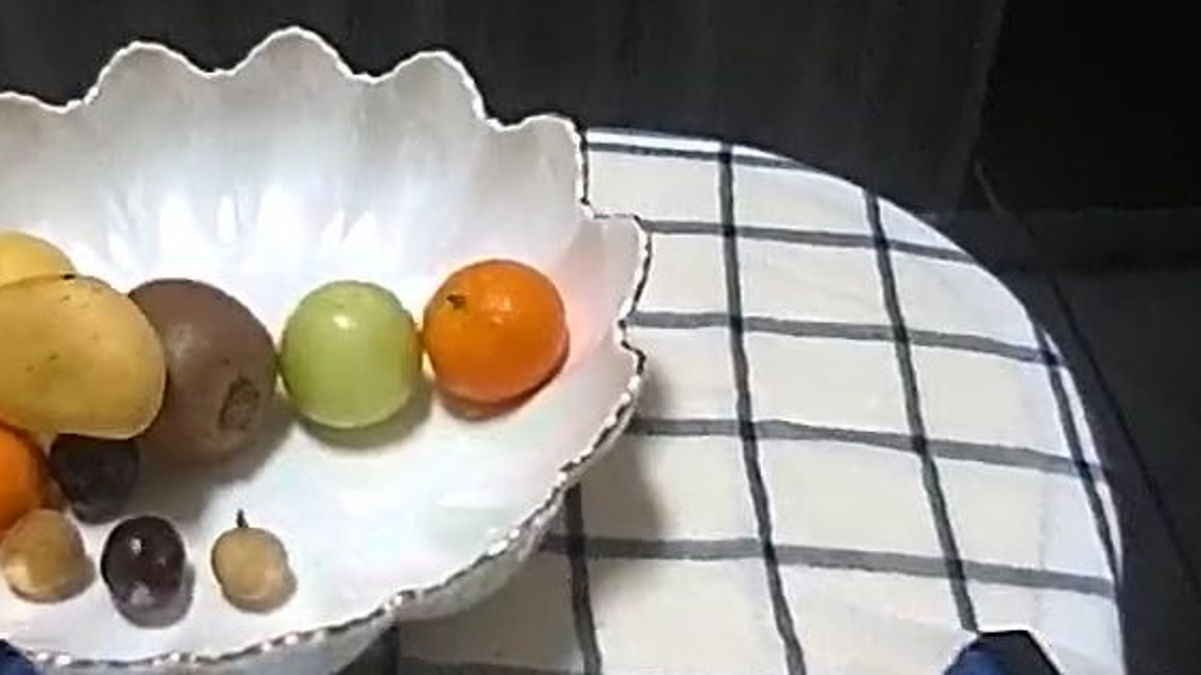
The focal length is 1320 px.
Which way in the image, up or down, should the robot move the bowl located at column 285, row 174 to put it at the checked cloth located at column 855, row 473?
down
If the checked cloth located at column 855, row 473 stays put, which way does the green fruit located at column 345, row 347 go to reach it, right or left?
right
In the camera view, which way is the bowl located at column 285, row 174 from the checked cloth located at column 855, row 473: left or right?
left
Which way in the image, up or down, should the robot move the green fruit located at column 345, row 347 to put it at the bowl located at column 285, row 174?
up
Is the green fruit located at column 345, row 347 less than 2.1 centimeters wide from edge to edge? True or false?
false
